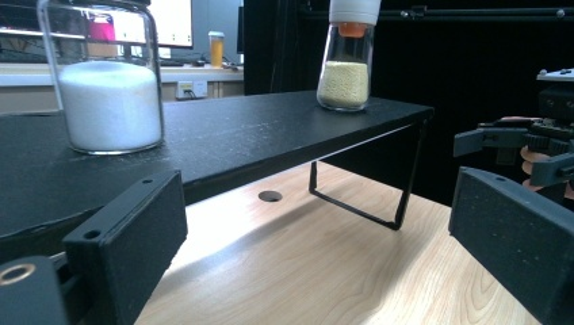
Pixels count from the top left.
**Find which of pixel column 348, row 138 and pixel column 465, row 31 lies farther from the camera. Tell me briefly.**
Pixel column 465, row 31, by depth.

**Between pixel column 542, row 228 and pixel column 201, row 144, which is further from where the shot was taken? Tell me briefly.**
Pixel column 201, row 144 sits farther back.

**Which object has the greater depth, pixel column 374, row 118 or pixel column 26, row 195? Tell me briefly.**
I think pixel column 374, row 118.

**How far off is pixel column 448, row 282 from whoever took this picture? Tell me briefly.**
That's 46.4 cm.

